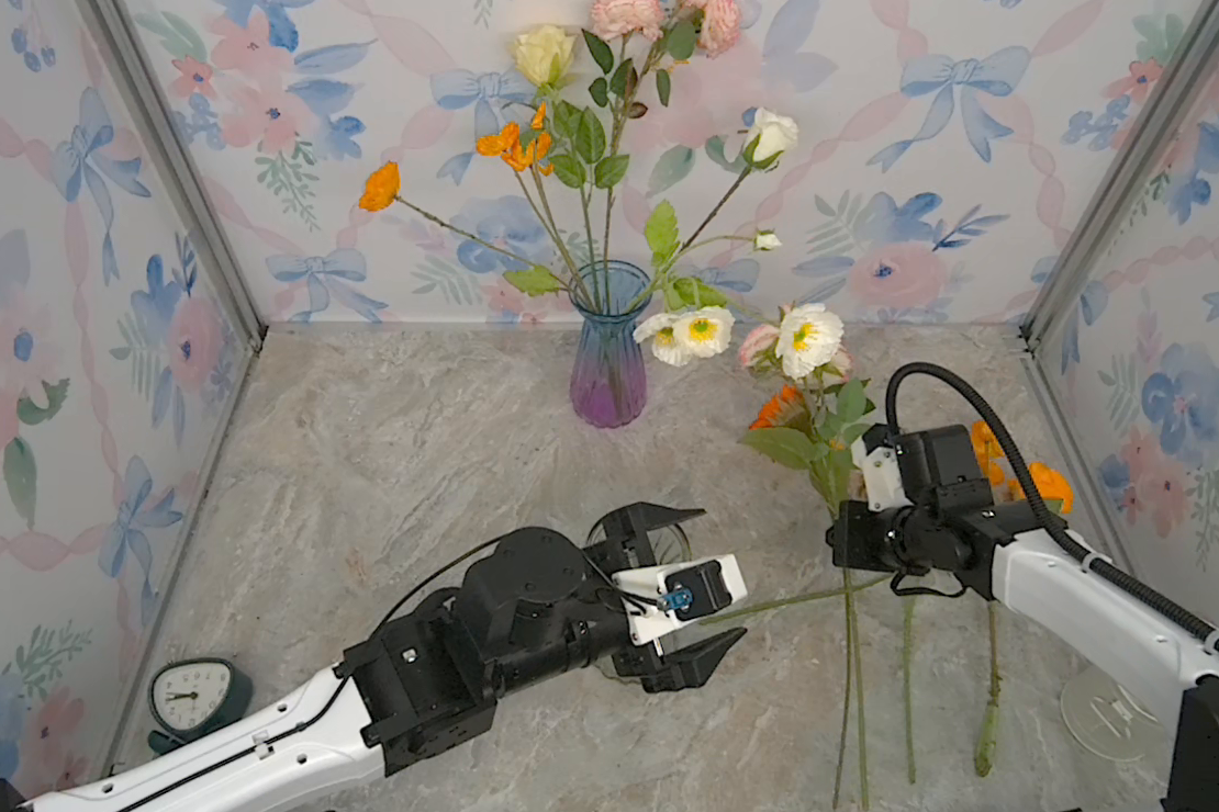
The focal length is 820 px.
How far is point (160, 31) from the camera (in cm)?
91.8
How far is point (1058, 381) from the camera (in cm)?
123.2
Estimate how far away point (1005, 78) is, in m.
0.970
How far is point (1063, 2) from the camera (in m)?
0.903
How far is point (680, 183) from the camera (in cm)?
108.1
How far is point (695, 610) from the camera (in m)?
0.520
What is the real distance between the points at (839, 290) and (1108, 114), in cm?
39.0
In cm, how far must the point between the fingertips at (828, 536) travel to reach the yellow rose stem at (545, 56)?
61.1
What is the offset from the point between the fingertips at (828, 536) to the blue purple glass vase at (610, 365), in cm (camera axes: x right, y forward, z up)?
-24.0, 13.7, 19.7
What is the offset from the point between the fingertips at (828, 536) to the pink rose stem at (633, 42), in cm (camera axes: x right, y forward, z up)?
-21.7, -0.4, 54.6
